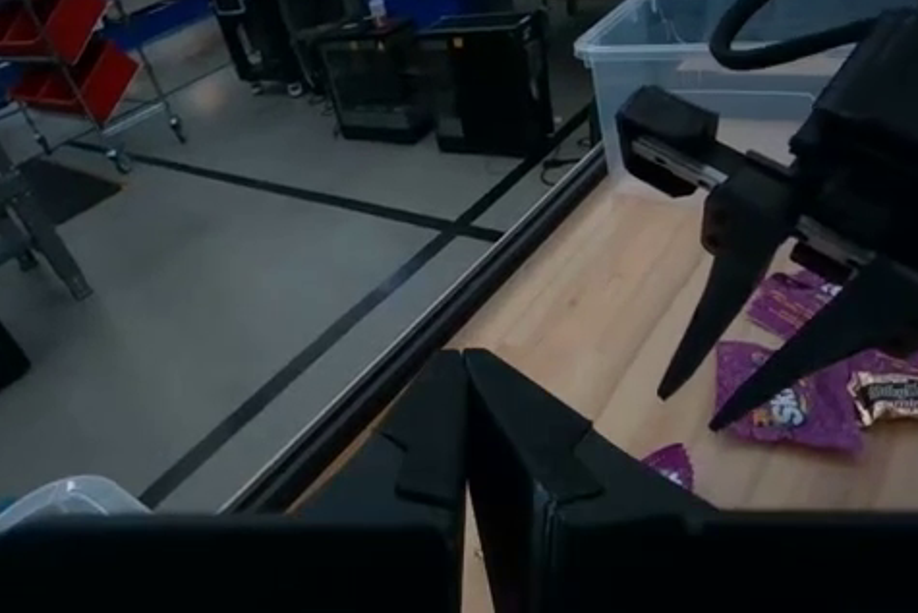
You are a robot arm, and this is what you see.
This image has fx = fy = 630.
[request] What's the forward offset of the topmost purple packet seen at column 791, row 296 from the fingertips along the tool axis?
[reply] 11.6 in.
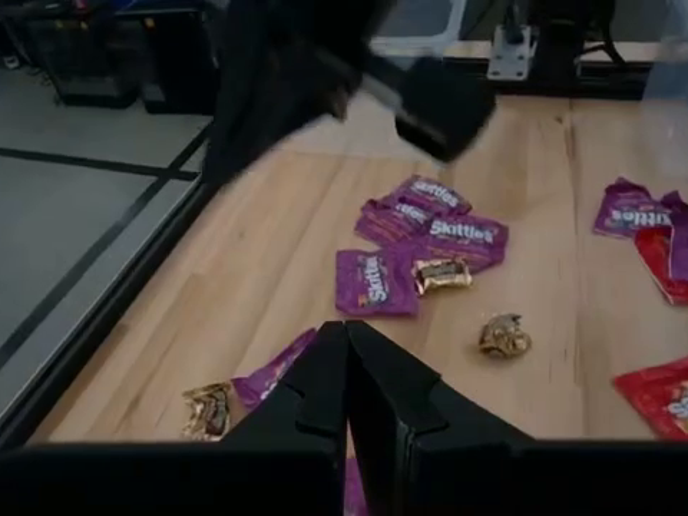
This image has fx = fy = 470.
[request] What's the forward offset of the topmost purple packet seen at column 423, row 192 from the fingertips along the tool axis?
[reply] 15.3 in.
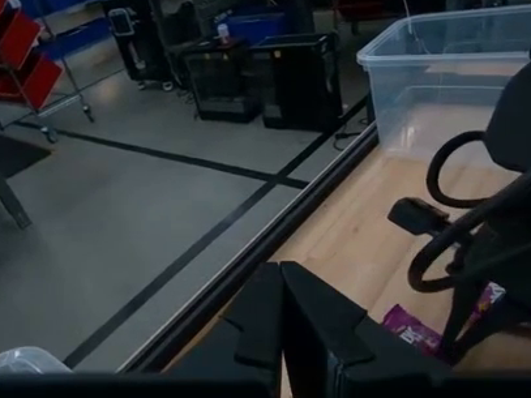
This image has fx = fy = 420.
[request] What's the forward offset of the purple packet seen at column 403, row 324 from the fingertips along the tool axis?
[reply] 8.5 in.
